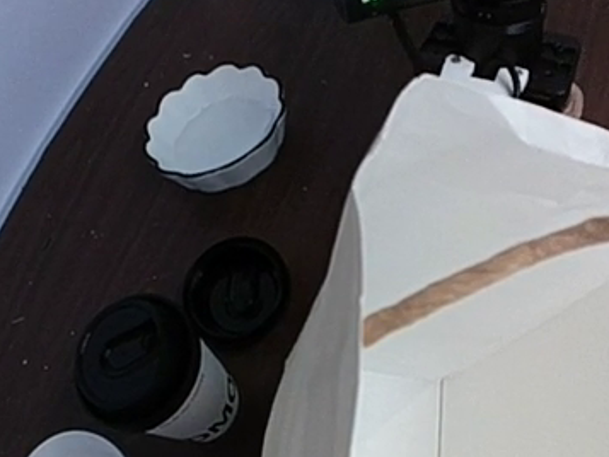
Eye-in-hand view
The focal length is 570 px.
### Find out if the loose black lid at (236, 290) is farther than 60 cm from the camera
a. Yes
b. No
b

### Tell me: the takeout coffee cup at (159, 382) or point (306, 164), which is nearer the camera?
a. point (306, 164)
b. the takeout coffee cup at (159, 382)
b

